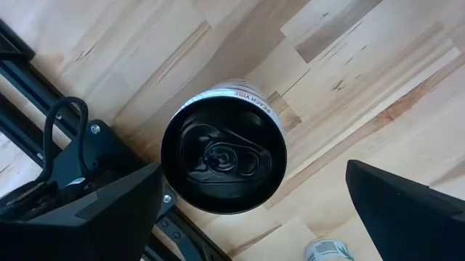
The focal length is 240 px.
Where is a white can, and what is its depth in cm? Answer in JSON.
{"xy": [327, 249], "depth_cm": 27.2}
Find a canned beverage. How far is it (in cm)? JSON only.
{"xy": [223, 145], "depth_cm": 10.5}
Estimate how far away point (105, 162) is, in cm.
25.1
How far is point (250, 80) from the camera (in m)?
0.246
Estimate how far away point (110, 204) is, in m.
0.067
